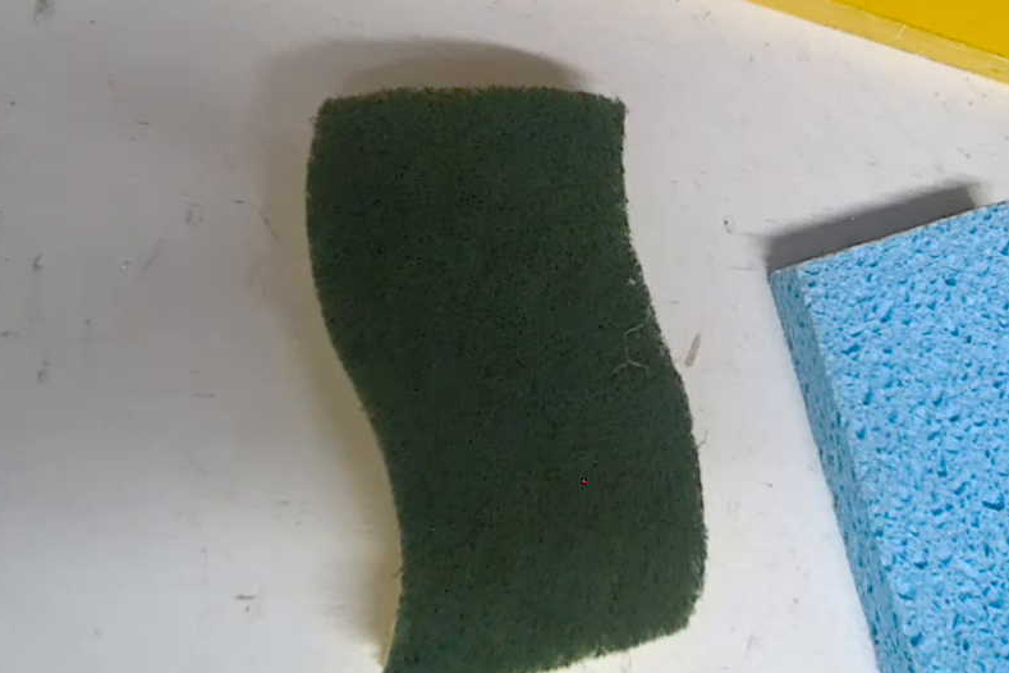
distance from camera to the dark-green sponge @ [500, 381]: 17.3 centimetres
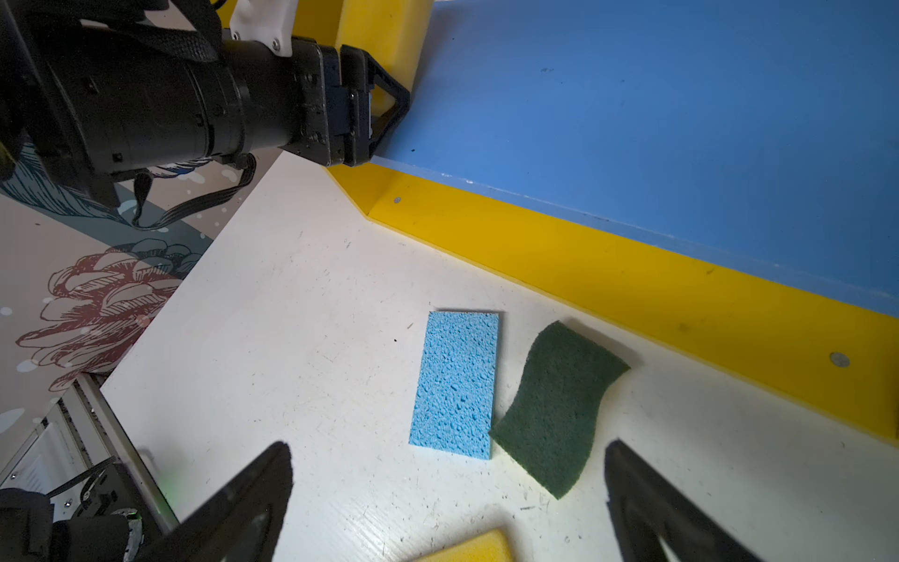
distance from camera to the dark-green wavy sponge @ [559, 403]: 25.2 centimetres
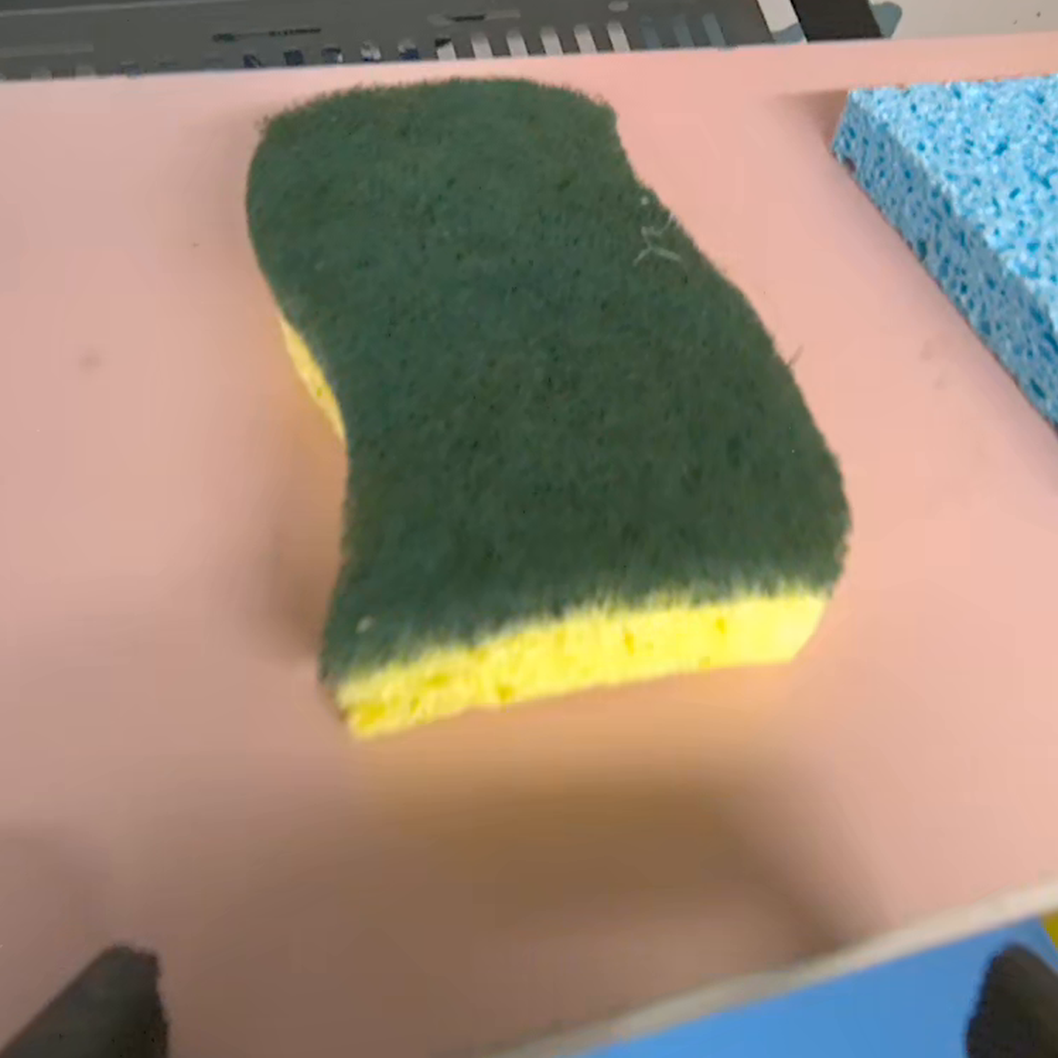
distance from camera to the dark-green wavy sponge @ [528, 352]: 13.2 centimetres
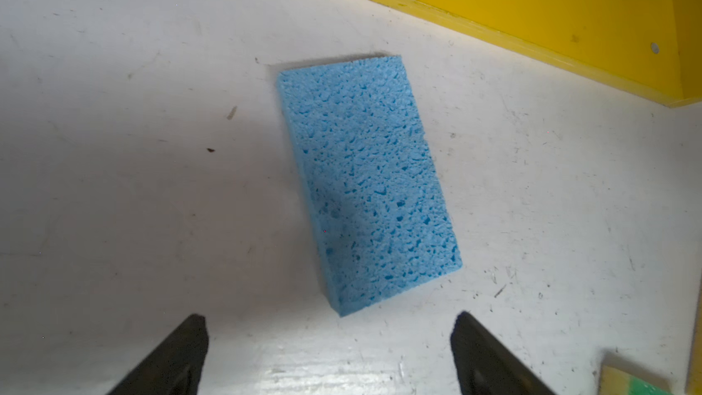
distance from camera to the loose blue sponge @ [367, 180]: 15.2 centimetres
